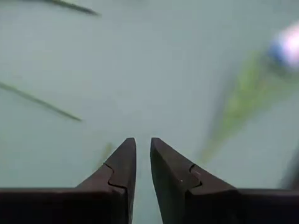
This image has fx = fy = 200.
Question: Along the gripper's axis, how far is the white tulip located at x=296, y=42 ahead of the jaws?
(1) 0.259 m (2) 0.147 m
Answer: (2)

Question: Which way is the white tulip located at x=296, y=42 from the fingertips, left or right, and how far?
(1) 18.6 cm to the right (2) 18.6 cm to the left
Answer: (1)

